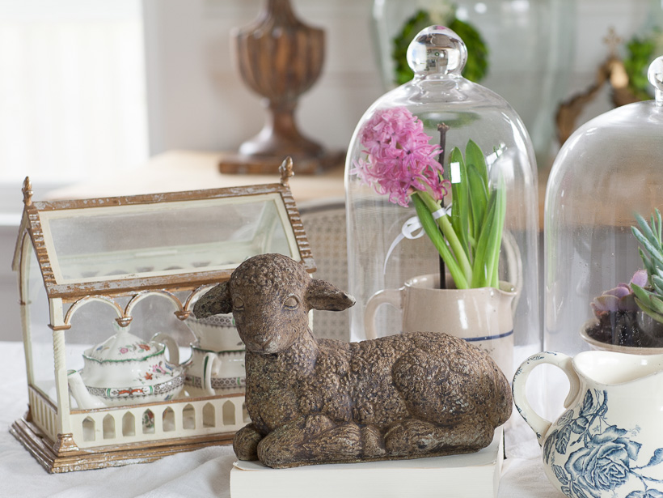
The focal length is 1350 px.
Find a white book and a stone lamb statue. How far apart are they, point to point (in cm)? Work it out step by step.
White book: pixel (373, 480), depth ~ 114.1 cm
Stone lamb statue: pixel (349, 377), depth ~ 114.9 cm
Gap across the image ~ 8.8 cm
Depth gap = 114.9 - 114.1 = 0.8 cm
Total distance = sqrt(gap across the image**2 + depth gap**2) = sqrt(8.8**2 + 0.8**2) = 8.8 cm
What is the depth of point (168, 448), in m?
1.266
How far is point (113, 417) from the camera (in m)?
1.260
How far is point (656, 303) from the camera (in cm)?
121.5
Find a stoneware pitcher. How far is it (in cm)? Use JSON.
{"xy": [648, 431], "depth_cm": 107.8}
